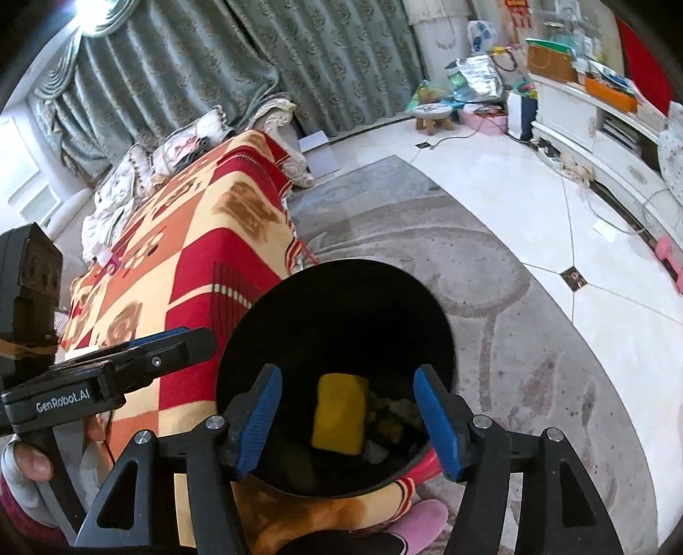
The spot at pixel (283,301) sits 25.8cm from the camera.
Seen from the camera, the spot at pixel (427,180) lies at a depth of 106.3cm.
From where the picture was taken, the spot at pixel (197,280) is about 29.4cm away.
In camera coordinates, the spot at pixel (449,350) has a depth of 16.9cm.
